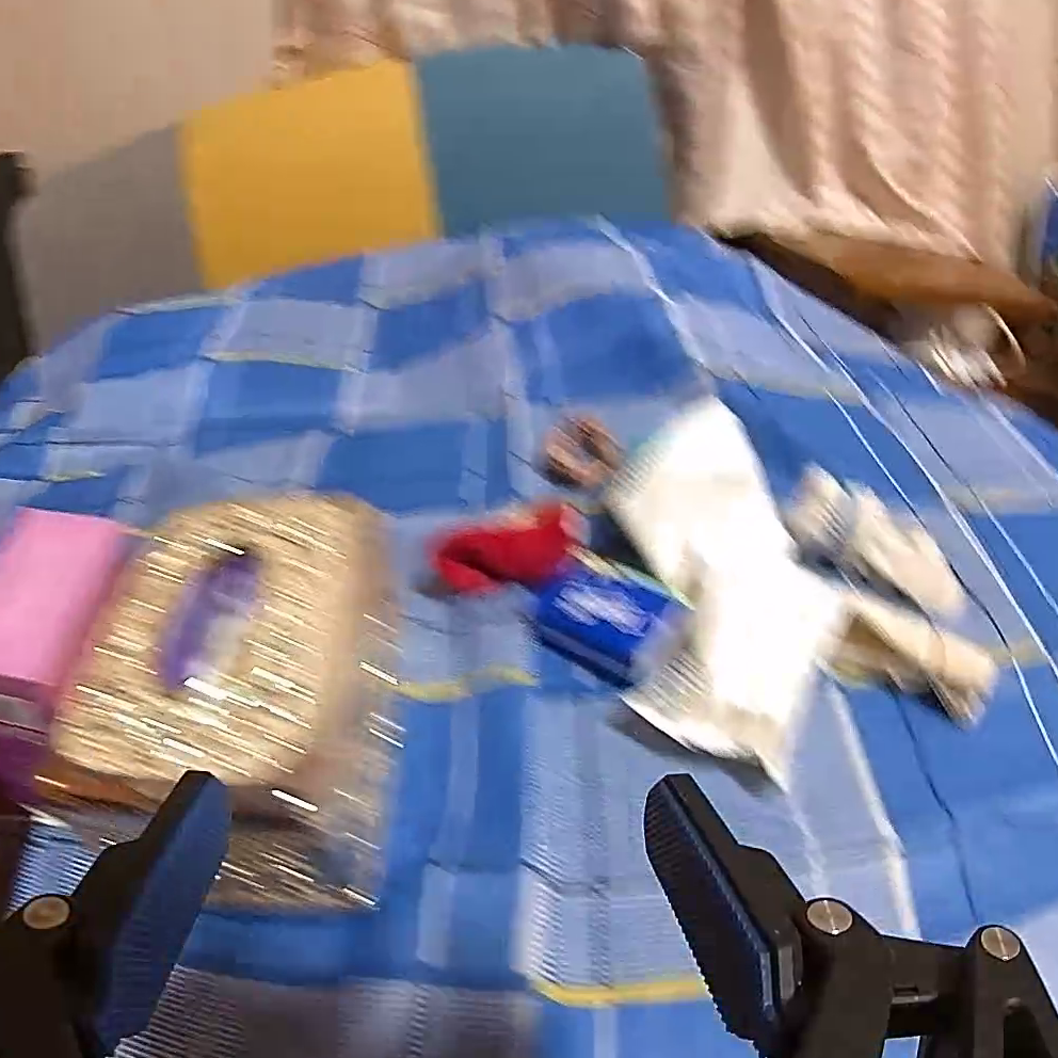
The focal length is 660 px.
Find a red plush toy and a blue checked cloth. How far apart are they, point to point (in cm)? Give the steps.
Red plush toy: pixel (521, 549), depth ≈ 36.9 cm
Blue checked cloth: pixel (502, 1050), depth ≈ 19.8 cm
Offset in the image plane ≈ 19.3 cm
Depth offset = 36.9 - 19.8 = 17.1 cm
Total distance = √(offset in the image plane² + depth offset²) = √(19.3² + 17.1²) = 25.8 cm
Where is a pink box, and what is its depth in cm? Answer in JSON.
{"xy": [16, 641], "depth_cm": 22.4}
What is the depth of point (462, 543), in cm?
36.7
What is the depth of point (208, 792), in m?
0.102
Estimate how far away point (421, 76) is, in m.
0.779
